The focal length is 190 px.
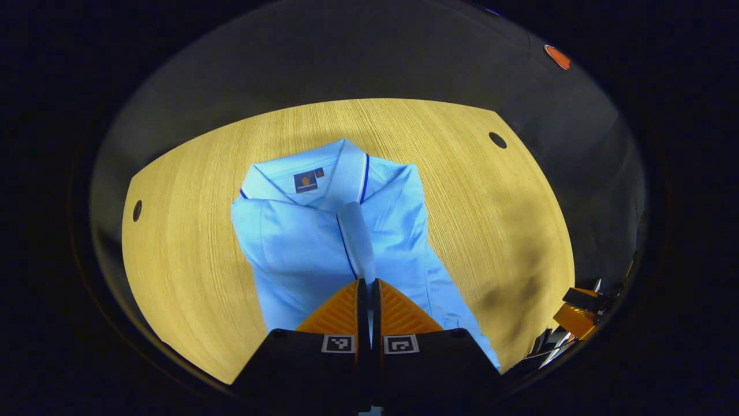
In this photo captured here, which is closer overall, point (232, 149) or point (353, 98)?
point (232, 149)

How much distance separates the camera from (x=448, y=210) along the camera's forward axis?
0.246 metres

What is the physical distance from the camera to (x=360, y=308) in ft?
0.344

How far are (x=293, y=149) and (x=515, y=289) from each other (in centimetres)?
44.5

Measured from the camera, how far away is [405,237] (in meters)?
0.209

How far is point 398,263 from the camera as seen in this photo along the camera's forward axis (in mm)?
200

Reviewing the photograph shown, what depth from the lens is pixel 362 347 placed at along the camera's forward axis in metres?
0.066

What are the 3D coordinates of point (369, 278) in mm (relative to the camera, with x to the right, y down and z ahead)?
(-1, 66, 152)

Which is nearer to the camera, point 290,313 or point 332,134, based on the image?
point 290,313

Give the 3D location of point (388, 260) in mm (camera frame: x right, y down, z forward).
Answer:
(21, 62, 200)

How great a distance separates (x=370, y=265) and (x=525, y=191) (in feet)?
1.197

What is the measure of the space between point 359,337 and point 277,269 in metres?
0.145

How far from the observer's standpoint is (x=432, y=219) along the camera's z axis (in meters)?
0.237

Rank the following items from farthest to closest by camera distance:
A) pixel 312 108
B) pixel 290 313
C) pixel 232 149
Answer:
pixel 312 108 → pixel 232 149 → pixel 290 313

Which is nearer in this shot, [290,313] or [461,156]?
[290,313]

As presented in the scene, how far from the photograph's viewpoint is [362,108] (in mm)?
311

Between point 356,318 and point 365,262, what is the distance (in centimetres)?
7.0

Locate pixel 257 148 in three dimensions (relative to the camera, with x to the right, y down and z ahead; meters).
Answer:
(-0.189, -0.121, 0.253)

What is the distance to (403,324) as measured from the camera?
0.285ft

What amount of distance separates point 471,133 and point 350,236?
13.97 inches

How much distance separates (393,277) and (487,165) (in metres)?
0.287

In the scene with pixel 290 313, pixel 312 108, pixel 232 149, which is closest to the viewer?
pixel 290 313

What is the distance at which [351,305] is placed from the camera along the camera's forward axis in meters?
0.109
